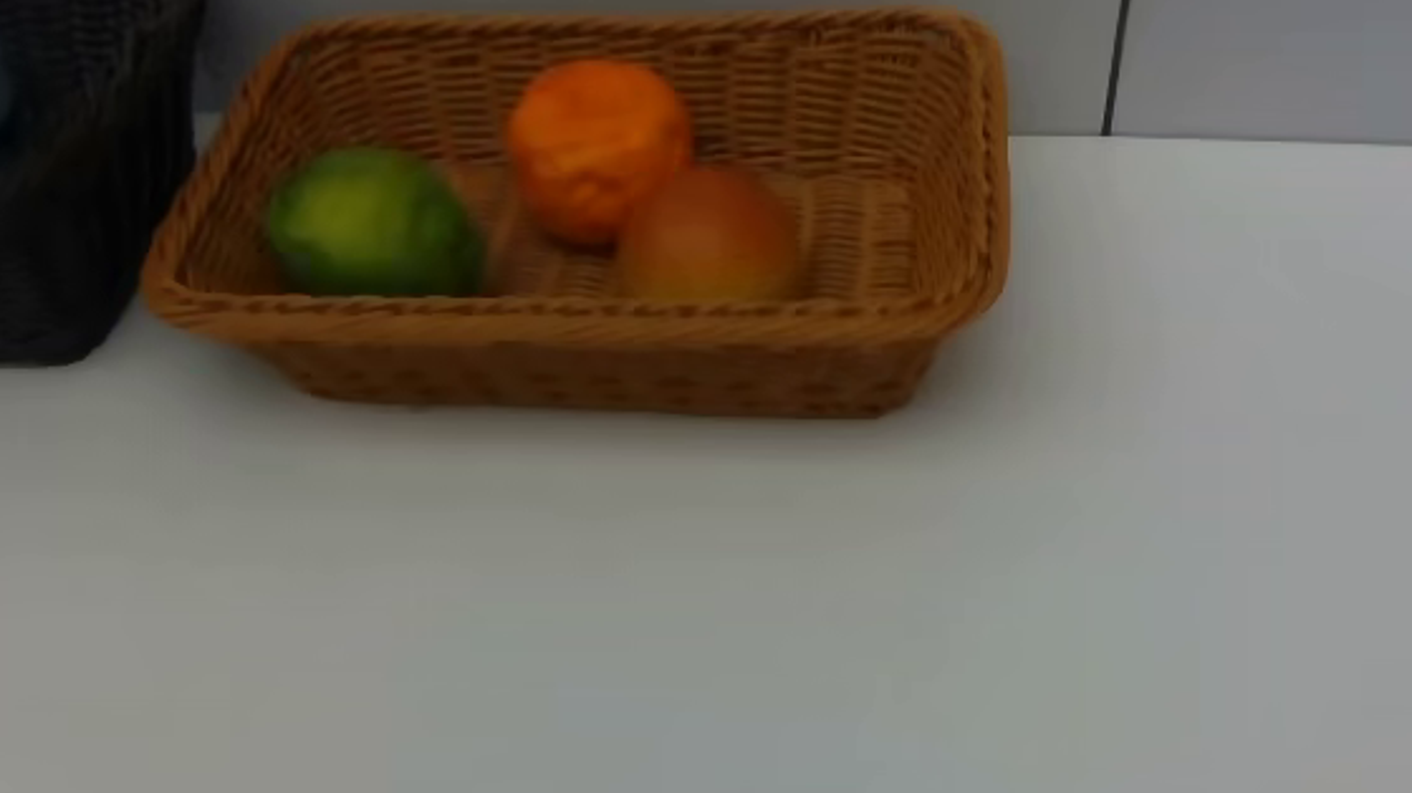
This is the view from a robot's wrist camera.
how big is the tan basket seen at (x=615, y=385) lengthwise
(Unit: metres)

roughly 0.301 metres

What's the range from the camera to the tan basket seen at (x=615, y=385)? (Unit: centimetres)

roughly 55.2 centimetres

